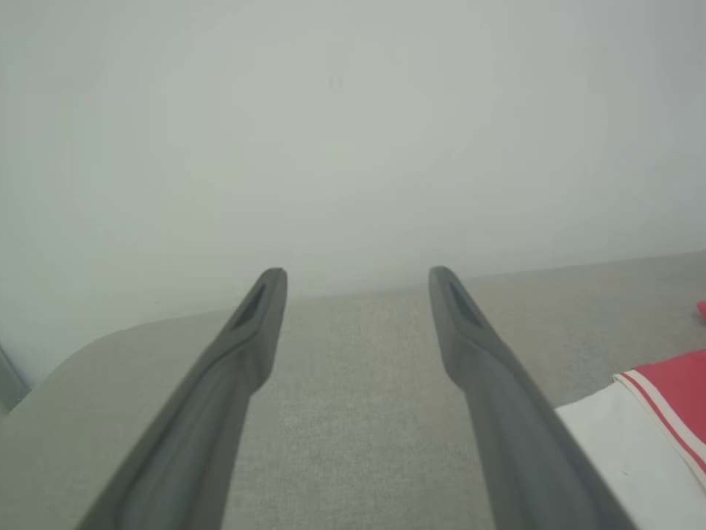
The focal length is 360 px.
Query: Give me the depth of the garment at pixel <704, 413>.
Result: Approximately 8.9 inches
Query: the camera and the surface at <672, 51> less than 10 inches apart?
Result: No
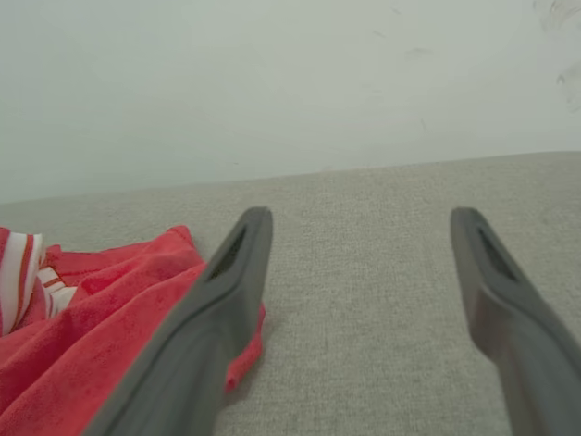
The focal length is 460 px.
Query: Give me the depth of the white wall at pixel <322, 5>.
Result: Approximately 21.1 inches
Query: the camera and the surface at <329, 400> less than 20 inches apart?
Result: Yes
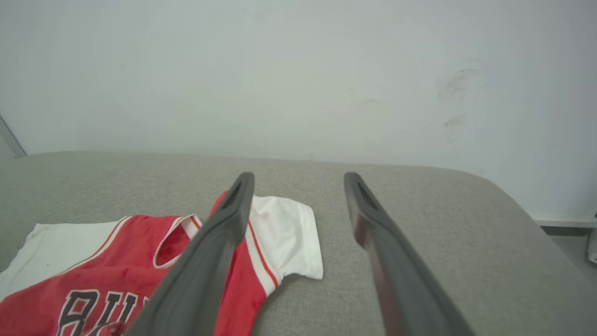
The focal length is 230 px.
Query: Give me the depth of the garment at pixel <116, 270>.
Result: Approximately 8.0 inches
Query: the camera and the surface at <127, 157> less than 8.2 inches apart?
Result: No
